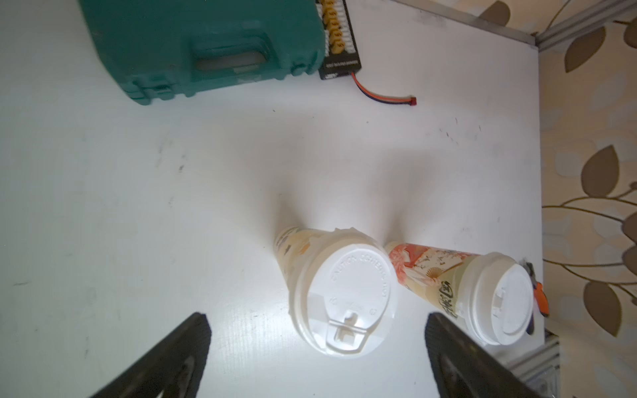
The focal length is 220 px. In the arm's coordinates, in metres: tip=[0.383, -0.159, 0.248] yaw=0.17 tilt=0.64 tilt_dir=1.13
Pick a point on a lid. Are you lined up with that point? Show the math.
Lid: pixel (350, 297)
Going straight down, the gripper lands at: (252, 245)
Offset right in the image ≈ 0.052 m
Offset up in the image ≈ -0.017 m
Image right, in the arm's axes = (cos(yaw), sin(yaw)) = (cos(0.17), sin(0.17)) = (0.986, 0.169)
Image up, in the arm's axes = (-sin(yaw), cos(yaw)) = (-0.169, 0.986)
Move = offset right · image right + offset up · image up = 0.052 · (0.986, 0.169) + (-0.017) · (-0.169, 0.986) = (0.054, -0.008) m
Goal = tip + move = (0.383, -0.159) + (0.054, -0.008) = (0.437, -0.167) m
Distance to move = √(0.054² + (-0.008)²) = 0.055 m
Lined up (within 0.02 m)? 0.055 ≥ 0.02, so no
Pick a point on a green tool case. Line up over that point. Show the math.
Green tool case: pixel (171, 47)
Going straight down, the gripper lands at: (252, 245)
Offset right in the image ≈ -0.088 m
Offset up in the image ≈ 0.201 m
Image right, in the arm's axes = (cos(yaw), sin(yaw)) = (cos(0.17), sin(0.17)) = (0.986, 0.169)
Image up, in the arm's axes = (-sin(yaw), cos(yaw)) = (-0.169, 0.986)
Move = offset right · image right + offset up · image up = -0.088 · (0.986, 0.169) + 0.201 · (-0.169, 0.986) = (-0.121, 0.183) m
Goal = tip + move = (0.383, -0.159) + (-0.121, 0.183) = (0.262, 0.024) m
Distance to move = √((-0.121)² + 0.183²) = 0.219 m
Lined up before the move (within 0.02 m)? 0.219 ≥ 0.02, so no
